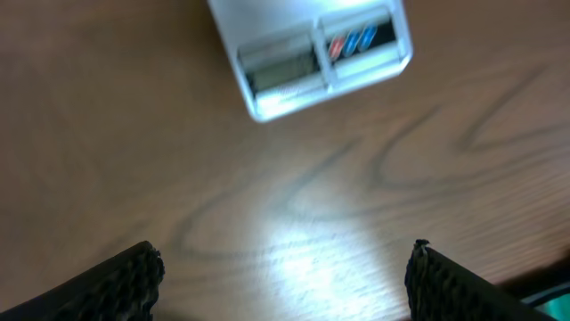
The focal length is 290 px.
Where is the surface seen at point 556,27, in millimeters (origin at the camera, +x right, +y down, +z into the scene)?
(258, -128, 275)

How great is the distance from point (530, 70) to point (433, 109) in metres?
0.10

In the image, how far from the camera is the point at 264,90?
25.3cm

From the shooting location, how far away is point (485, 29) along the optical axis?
27.3 cm

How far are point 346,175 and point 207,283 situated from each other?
0.571 feet

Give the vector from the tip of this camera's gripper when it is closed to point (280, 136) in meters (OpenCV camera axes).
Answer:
(-0.006, -0.056, 0.180)

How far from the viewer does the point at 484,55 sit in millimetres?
275

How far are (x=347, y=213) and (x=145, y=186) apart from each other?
197mm

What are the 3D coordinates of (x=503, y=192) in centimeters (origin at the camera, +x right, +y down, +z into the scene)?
(21.9, 3.2, 29.0)

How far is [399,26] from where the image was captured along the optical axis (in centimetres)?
25.1

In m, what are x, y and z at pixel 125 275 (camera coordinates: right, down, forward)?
(-0.047, 0.033, 0.083)

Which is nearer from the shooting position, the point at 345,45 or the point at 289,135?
the point at 345,45

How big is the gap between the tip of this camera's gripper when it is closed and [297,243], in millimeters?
197

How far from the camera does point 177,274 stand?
0.28 meters

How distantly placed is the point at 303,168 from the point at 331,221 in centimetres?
6.0

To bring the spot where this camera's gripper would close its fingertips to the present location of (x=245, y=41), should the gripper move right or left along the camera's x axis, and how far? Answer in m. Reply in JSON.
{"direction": "left", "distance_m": 0.034}

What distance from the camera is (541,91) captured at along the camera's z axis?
0.922 ft

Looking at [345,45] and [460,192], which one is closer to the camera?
[345,45]

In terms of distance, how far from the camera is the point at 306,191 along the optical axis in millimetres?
282

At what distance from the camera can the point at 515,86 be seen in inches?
11.01

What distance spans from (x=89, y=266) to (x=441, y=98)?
379 mm

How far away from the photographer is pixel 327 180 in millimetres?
281

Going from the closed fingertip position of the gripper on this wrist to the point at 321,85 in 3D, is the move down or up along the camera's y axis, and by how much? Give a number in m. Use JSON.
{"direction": "up", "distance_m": 0.101}

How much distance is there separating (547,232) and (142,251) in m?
0.38
